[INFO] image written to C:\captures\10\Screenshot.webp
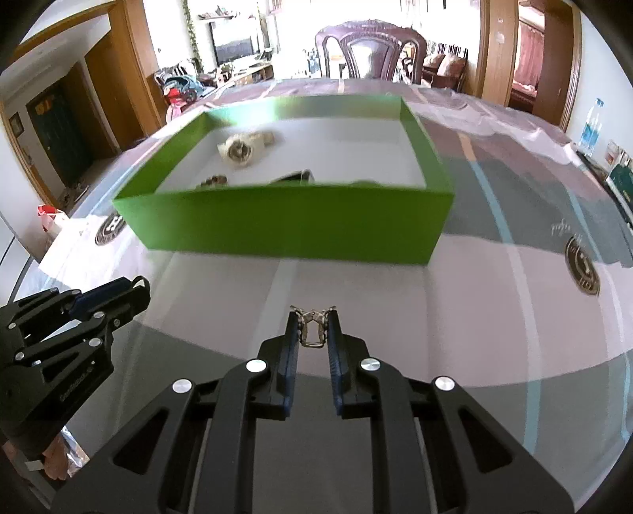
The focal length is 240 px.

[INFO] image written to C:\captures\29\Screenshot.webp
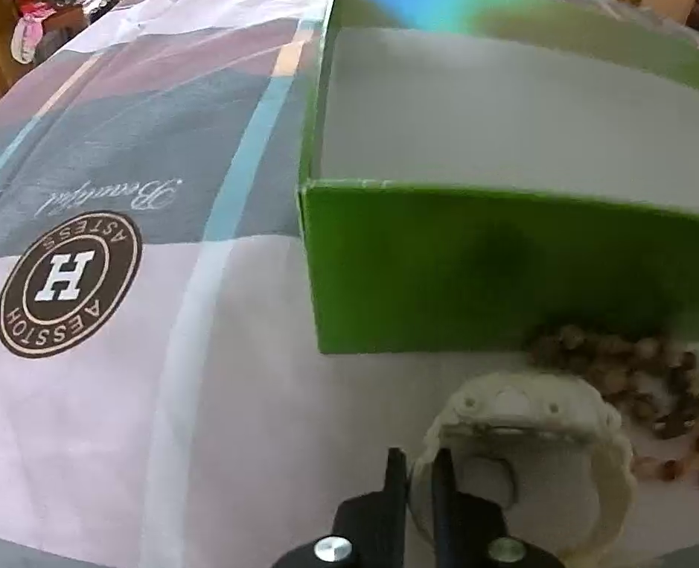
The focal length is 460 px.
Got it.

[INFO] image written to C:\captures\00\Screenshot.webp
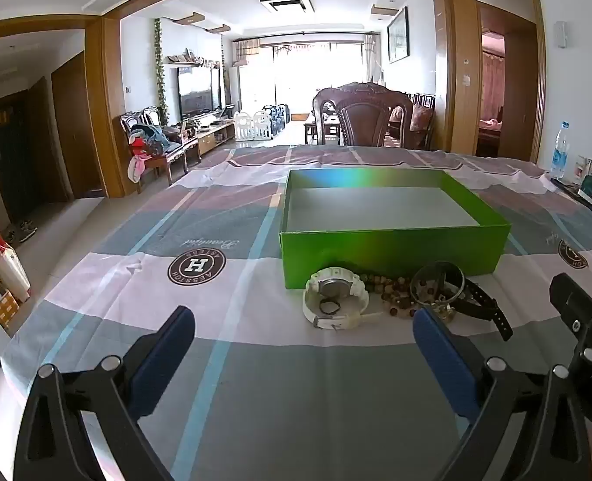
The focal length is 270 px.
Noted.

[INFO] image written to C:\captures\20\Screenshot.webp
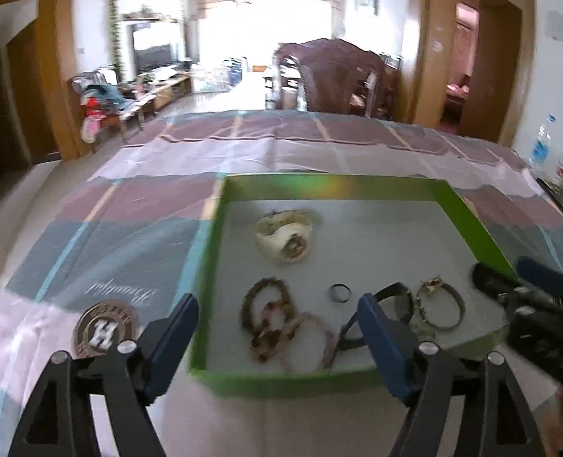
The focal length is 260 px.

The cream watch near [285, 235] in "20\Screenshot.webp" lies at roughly 247 millimeters from the camera.
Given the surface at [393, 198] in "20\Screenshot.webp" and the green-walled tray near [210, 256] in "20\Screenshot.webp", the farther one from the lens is the surface at [393, 198] in "20\Screenshot.webp".
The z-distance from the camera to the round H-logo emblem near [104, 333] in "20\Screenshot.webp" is 193 millimeters.
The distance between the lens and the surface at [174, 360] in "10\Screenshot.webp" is 150 millimeters.
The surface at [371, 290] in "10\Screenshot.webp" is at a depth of 173 millimeters.
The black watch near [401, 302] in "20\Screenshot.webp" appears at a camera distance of 212 millimeters.
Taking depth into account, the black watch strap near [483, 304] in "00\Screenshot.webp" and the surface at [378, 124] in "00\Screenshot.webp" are 1037 millimeters apart.
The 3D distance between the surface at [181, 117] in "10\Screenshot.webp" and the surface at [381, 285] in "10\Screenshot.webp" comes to 696 millimeters.
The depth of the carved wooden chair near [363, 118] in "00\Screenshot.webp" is 1070 millimeters.
